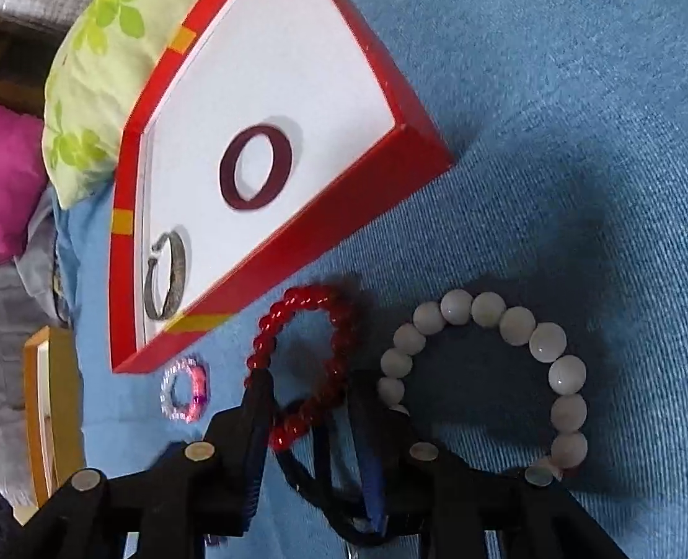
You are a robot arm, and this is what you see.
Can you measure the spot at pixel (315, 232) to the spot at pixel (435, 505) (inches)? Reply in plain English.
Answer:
Measured in 3D, the distance from the spot at pixel (315, 232) to the spot at pixel (435, 505) is 3.6 inches.
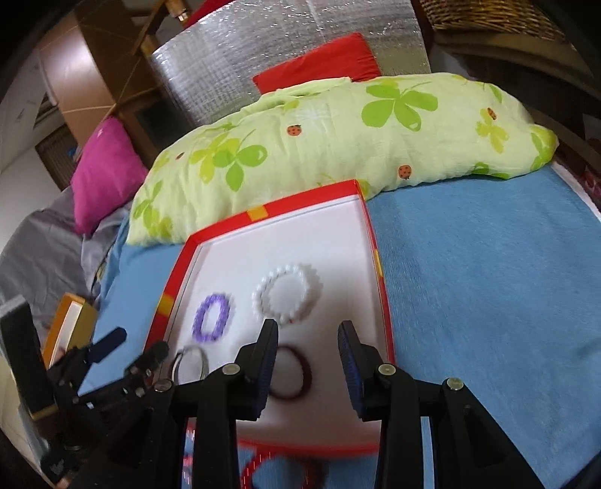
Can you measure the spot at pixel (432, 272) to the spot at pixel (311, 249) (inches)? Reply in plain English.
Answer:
Measured in 3D, the distance from the spot at pixel (432, 272) to the spot at pixel (311, 249) is 5.0 inches.
